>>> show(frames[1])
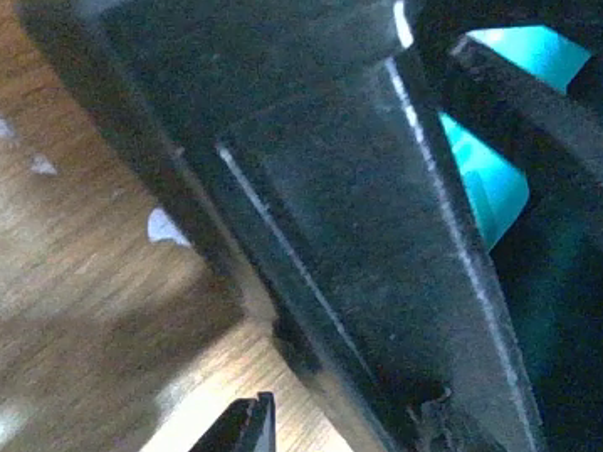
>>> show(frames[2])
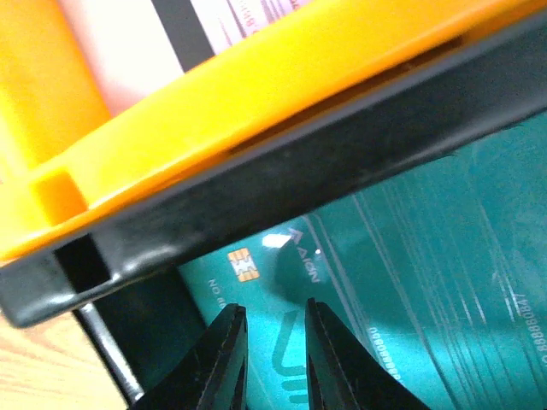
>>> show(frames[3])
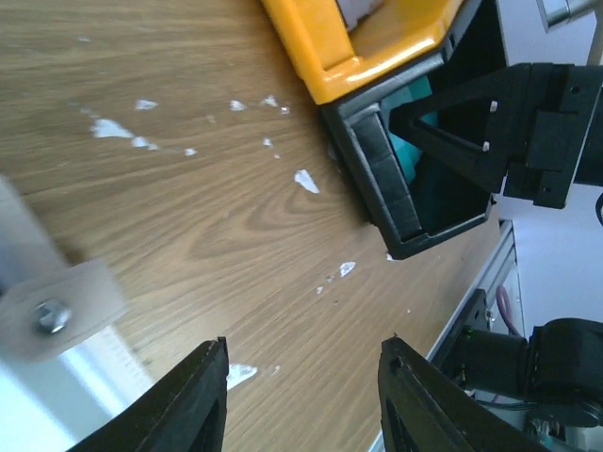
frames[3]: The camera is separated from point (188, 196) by 6.5 inches.
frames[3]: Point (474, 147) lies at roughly 8.3 inches from the camera.
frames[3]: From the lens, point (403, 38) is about 7.3 inches away.
